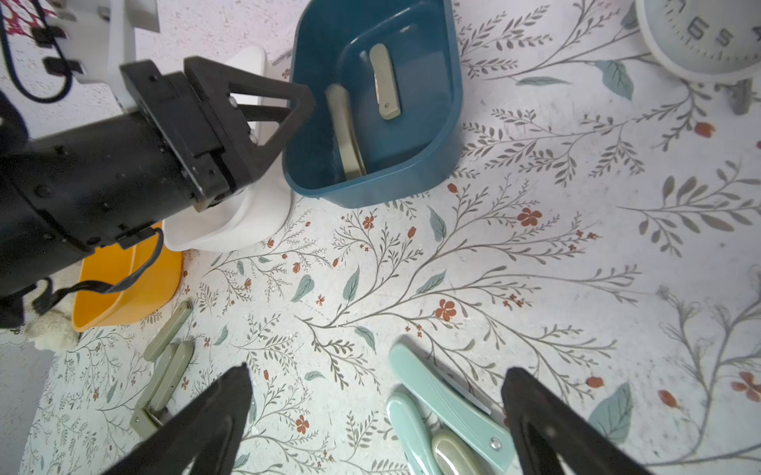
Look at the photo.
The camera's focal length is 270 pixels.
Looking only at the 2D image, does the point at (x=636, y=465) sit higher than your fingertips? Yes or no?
no
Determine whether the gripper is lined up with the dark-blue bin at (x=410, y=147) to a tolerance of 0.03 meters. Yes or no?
no
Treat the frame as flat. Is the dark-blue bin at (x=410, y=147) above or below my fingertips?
above
